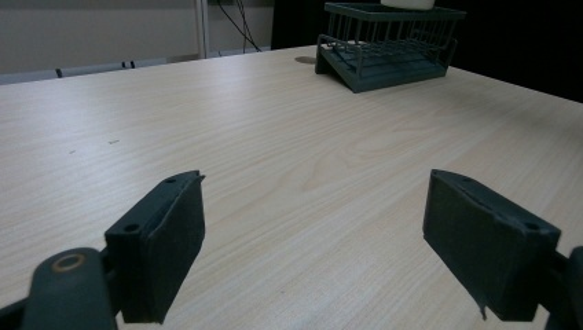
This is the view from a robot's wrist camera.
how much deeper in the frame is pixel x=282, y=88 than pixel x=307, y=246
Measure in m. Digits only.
0.241
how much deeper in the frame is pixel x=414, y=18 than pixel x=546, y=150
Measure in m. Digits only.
0.106
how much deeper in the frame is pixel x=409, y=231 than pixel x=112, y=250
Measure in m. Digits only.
0.160
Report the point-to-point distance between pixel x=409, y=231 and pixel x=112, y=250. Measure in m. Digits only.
0.205
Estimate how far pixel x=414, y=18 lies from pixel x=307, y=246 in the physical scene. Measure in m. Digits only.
0.423
